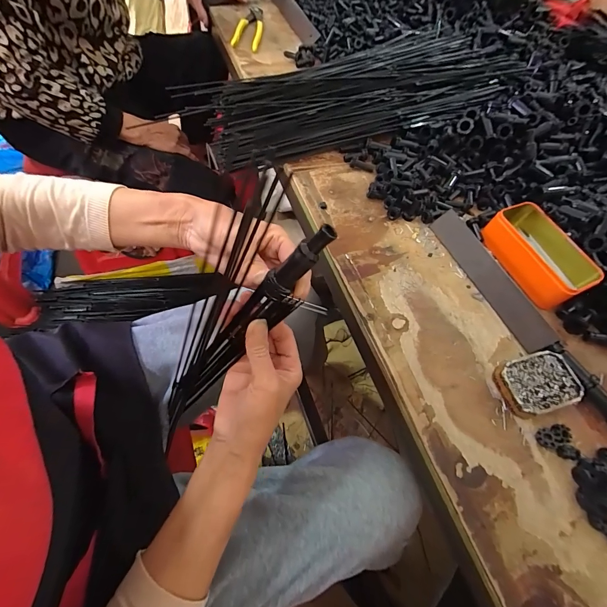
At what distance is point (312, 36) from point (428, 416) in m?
0.752

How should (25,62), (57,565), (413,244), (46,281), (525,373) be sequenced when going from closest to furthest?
(57,565), (525,373), (413,244), (25,62), (46,281)

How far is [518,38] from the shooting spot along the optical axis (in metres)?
0.709

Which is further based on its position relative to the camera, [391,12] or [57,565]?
[391,12]

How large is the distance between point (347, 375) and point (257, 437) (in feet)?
2.673

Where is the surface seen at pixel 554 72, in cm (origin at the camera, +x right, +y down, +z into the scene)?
(49.4, -45.5, 63.9)

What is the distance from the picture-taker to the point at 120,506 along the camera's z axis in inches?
13.25

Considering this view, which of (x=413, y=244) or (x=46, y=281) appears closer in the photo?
(x=413, y=244)

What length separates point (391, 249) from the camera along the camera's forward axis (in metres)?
0.454

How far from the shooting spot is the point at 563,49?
730 mm

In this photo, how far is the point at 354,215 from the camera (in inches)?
18.70

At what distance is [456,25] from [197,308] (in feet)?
2.768

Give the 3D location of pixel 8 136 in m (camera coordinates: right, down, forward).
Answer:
(-0.617, -0.349, 0.680)

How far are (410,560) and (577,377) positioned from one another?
2.464 feet

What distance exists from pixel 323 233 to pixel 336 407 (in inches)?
35.49

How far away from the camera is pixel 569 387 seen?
0.366 meters

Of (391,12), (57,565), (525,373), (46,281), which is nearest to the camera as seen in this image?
(57,565)

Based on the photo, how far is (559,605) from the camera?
0.280 meters

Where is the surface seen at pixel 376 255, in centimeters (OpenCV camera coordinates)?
(10.1, -6.5, 44.7)

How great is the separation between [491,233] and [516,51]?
0.498m

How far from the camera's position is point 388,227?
474 mm

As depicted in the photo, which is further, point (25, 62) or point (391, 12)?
point (391, 12)

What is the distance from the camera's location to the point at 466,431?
13.66 inches
